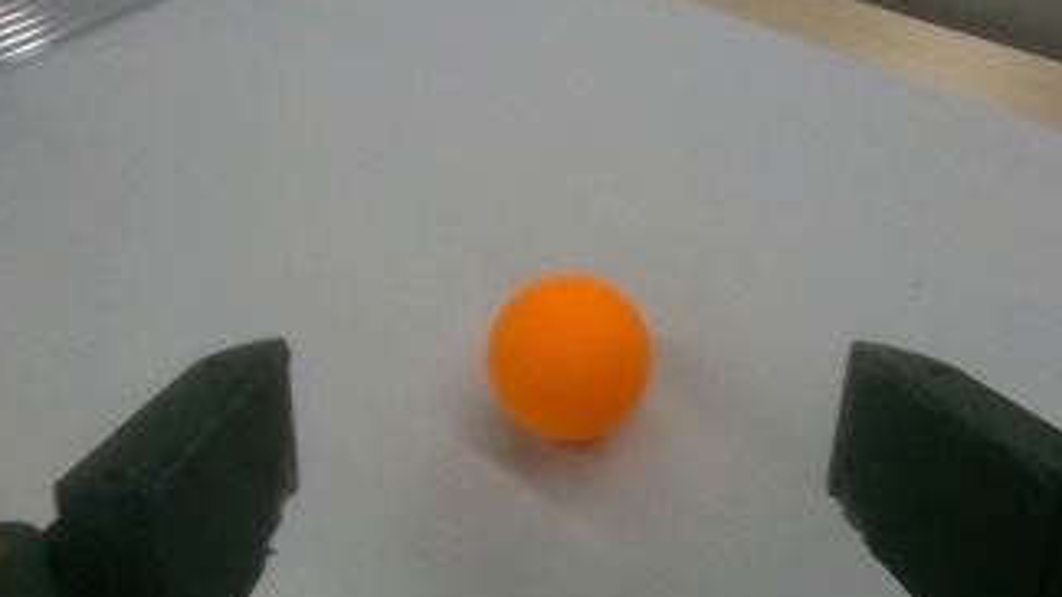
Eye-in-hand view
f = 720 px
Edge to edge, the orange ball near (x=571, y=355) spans 3.8 cm.
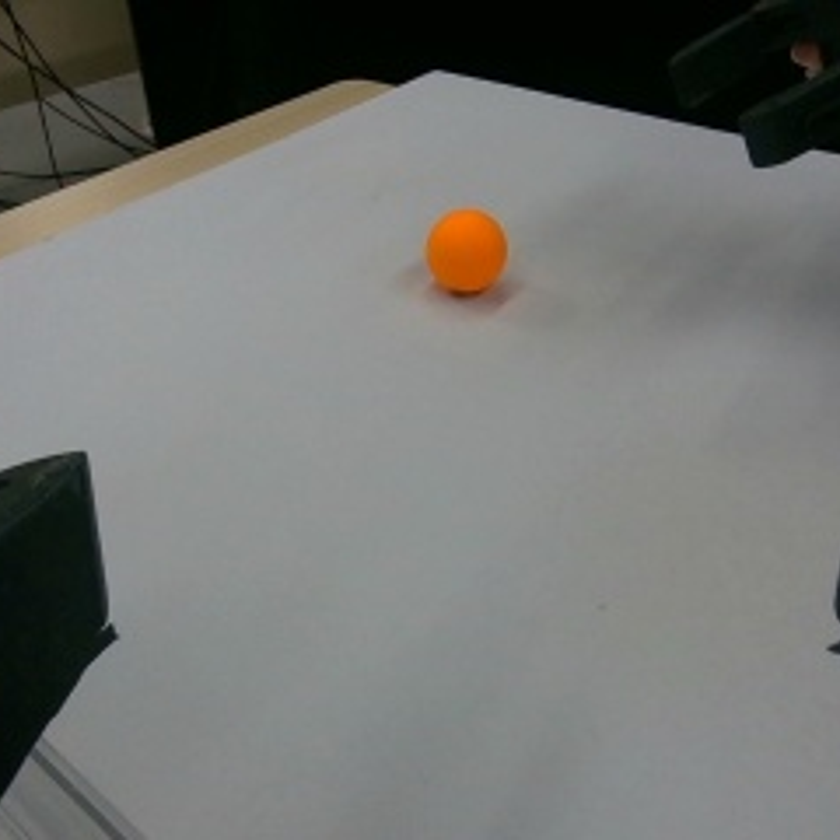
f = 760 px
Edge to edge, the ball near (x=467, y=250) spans 3.9 cm.
